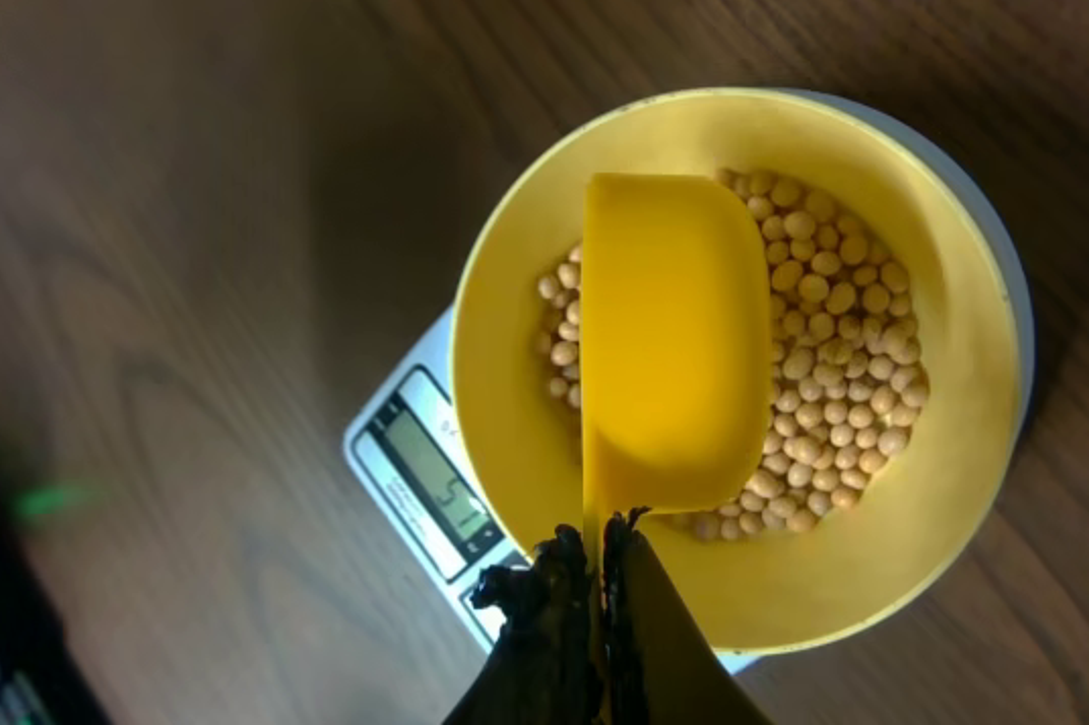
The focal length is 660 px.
> Do you know how wide the scoop at (675, 307) is? Answer in m. Roughly is fine. Leave out the unit.
0.03
> How far does the scoop at (675, 307) extend at its longest? Answer in m. Roughly is fine. Leave out the unit.
0.06
> The bowl at (783, 591) vs the scoop at (675, 307), which is nearer the lens?
scoop
